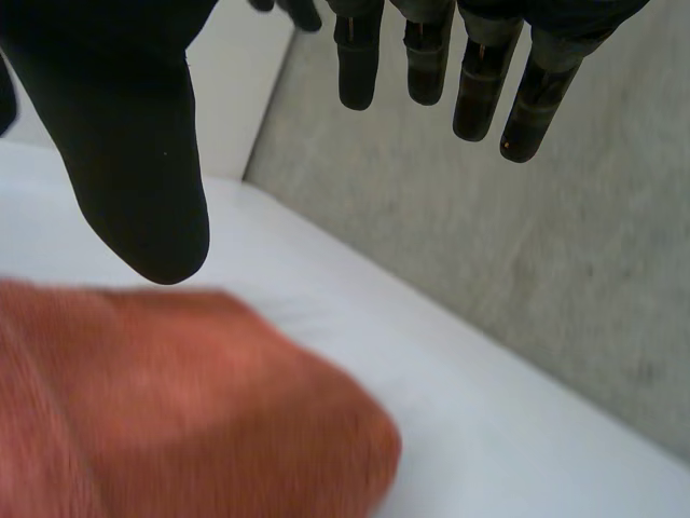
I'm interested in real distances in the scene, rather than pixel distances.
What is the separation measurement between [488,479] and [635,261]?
345mm

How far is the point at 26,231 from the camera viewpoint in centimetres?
38.5

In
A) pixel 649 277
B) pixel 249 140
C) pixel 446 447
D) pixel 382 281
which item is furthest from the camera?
pixel 249 140

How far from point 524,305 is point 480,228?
0.421ft

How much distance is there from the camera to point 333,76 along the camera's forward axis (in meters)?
0.80

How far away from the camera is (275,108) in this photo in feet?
2.91

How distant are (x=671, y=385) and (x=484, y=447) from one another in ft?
0.95

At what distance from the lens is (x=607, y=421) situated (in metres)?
0.52

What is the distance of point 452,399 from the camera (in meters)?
0.43

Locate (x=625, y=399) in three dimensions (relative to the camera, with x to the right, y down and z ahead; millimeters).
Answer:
(357, 181, 527)

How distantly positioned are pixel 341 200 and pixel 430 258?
0.21 meters

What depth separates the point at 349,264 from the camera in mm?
673

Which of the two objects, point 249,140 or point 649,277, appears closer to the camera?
point 649,277

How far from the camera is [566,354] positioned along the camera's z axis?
56.6 cm

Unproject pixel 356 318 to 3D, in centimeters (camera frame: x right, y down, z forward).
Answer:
(1.8, 7.4, 49.7)

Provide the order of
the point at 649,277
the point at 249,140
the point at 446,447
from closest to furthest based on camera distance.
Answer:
the point at 446,447 → the point at 649,277 → the point at 249,140

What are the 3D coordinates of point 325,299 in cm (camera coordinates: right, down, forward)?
(-1.9, 5.3, 51.2)

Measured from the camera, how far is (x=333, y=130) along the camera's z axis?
79.5 cm

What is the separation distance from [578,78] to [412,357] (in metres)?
0.43

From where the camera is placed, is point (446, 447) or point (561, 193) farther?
point (561, 193)

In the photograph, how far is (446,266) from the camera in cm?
66.6

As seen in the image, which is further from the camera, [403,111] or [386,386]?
[403,111]

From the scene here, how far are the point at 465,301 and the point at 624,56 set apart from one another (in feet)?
1.25
